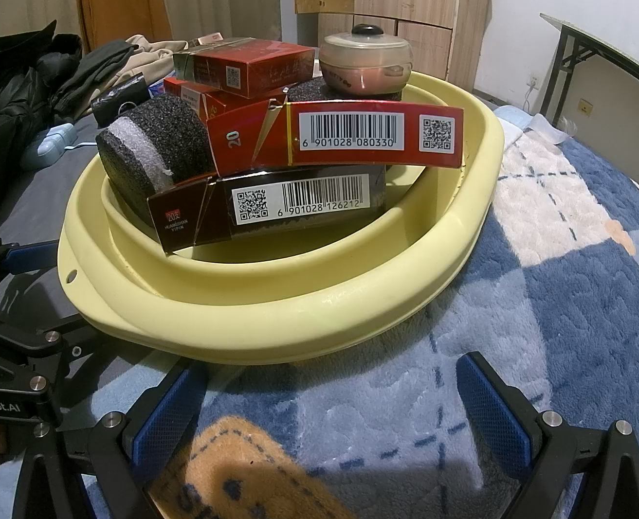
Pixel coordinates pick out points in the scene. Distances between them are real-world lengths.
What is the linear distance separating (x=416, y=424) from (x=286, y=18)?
1882 millimetres

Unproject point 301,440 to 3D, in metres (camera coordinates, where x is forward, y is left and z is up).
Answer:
(0.097, 0.007, -0.067)

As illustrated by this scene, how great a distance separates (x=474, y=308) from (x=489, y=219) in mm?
62

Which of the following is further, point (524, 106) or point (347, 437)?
point (524, 106)

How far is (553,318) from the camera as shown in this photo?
115 millimetres

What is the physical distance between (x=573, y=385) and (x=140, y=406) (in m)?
0.18

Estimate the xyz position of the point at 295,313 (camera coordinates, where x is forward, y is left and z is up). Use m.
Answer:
(0.085, 0.007, -0.015)

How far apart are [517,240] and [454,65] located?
6.022 feet

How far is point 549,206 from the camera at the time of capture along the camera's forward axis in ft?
0.53

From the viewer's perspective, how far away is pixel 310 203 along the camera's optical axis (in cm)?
11.8

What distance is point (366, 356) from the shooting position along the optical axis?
116 millimetres

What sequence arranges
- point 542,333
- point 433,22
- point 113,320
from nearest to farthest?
point 113,320
point 542,333
point 433,22

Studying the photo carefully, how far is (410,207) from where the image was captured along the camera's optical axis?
122 millimetres

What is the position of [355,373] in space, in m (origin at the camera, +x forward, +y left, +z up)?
(0.112, -0.014, -0.045)

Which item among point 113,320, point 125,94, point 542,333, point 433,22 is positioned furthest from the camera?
point 433,22

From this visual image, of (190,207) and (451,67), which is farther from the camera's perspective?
(451,67)

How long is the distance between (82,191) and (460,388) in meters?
0.22

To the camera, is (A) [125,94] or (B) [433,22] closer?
(A) [125,94]

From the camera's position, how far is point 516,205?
6.41 inches

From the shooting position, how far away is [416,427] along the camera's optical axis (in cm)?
9.8

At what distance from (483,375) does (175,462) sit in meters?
0.12

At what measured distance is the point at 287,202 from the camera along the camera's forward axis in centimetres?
11.6

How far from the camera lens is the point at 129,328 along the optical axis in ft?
0.28
